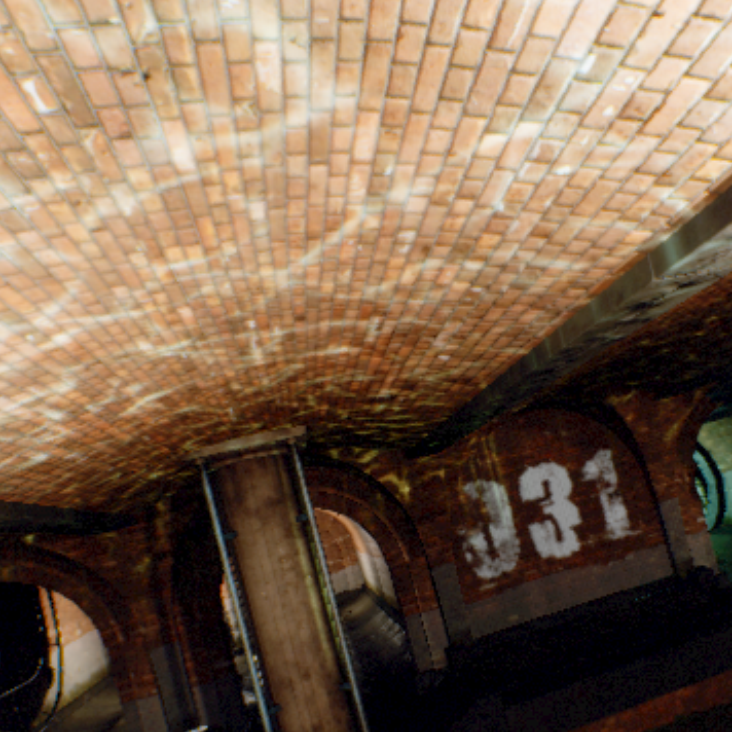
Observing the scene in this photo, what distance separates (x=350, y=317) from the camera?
4381mm

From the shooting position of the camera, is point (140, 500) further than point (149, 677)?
No

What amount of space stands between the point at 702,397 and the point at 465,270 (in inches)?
470

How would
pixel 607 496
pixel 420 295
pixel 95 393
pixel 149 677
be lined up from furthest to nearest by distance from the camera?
pixel 607 496 → pixel 149 677 → pixel 95 393 → pixel 420 295

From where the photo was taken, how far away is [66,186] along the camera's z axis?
2494 millimetres

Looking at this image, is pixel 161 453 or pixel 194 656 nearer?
pixel 161 453

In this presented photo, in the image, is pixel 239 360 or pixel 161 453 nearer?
pixel 239 360

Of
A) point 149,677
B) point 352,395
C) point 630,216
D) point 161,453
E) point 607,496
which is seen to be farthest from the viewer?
point 607,496

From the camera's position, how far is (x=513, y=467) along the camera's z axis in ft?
42.0

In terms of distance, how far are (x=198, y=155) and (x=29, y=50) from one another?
0.60 m

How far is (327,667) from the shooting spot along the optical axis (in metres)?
7.80

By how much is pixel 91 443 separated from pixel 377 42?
15.6ft

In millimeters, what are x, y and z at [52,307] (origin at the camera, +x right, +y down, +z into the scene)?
(-1379, -219, 3358)

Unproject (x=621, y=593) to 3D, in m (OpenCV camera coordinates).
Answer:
(5.20, 4.63, 12.23)

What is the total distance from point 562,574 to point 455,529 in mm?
2407

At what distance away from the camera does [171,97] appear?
2168mm

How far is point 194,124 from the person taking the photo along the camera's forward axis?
2301 mm

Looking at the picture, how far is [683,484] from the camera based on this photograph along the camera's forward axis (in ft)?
42.4

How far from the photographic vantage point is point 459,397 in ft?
22.9

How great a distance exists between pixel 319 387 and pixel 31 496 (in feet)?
9.51

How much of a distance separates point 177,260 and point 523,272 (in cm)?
175

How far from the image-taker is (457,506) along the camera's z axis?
12.5m

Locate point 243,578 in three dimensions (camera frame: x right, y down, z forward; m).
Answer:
(-1.48, 2.67, 8.18)
